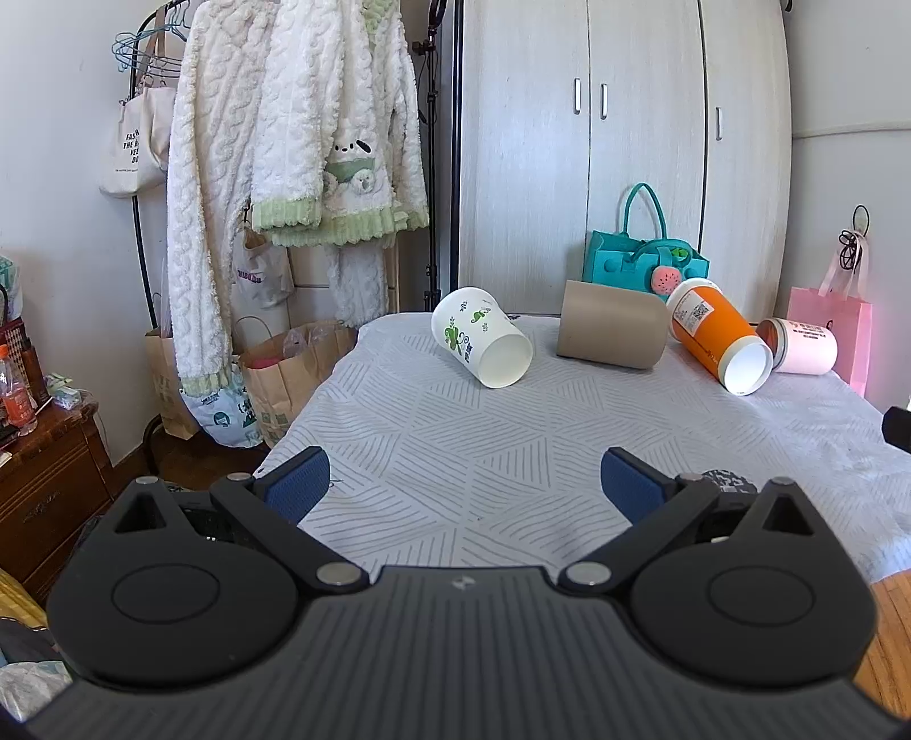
Query: Pick the nearer of the white leaf-print cup and the table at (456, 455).
A: the table
B: the white leaf-print cup
Result: A
Query: Any idea how wide the white leaf-print cup is?
A: 10.3 cm
B: 5.5 cm
C: 2.9 cm
Result: B
Query: The white leaf-print cup: how long?
A: 60.9 cm
B: 33.3 cm
C: 18.2 cm
D: 9.9 cm
Result: D
Query: How long would a straight line from the white leaf-print cup at (481, 344) to the table be?
A: 10.3 cm
B: 48.5 cm
C: 105.6 cm
D: 22.3 cm
Result: A
